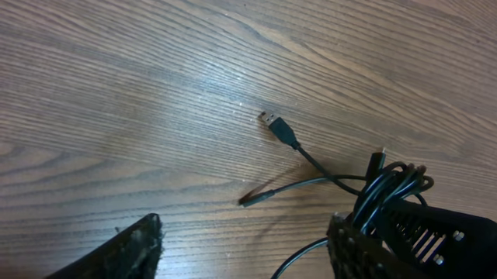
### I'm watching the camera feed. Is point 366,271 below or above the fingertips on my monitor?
below

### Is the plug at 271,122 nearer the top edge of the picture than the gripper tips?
yes

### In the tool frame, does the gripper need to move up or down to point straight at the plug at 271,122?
down

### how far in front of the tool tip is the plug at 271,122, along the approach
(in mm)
182

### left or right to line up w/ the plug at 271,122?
right

